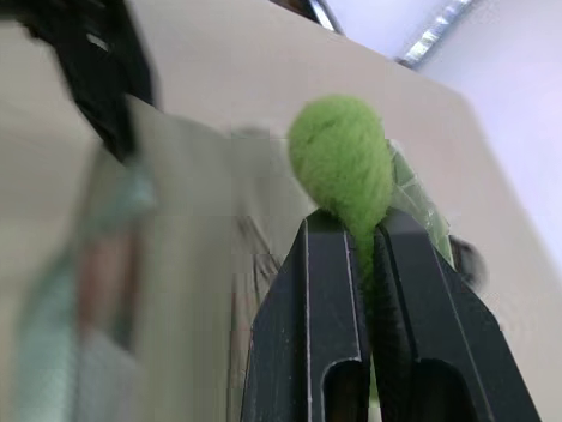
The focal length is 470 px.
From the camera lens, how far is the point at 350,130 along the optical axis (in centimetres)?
9.0

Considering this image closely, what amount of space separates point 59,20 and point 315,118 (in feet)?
0.460

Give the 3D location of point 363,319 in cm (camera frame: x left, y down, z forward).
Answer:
(-1.1, 1.4, 6.4)

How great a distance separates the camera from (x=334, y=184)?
3.37 inches

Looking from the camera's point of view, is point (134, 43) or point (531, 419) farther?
point (134, 43)

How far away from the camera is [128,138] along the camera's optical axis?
0.600 ft

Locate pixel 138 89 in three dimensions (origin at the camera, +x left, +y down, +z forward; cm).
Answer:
(5.7, -4.9, 19.2)

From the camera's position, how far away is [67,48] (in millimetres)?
181

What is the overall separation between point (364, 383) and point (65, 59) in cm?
17.1

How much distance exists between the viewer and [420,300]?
0.066 meters

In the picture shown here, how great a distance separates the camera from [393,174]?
0.092 meters

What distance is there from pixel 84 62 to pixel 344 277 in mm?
156

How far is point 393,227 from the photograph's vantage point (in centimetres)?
8.0

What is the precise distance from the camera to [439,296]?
0.217 feet

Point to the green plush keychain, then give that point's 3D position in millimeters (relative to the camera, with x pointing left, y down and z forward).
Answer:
(342, 162), at (-11, -9, 87)
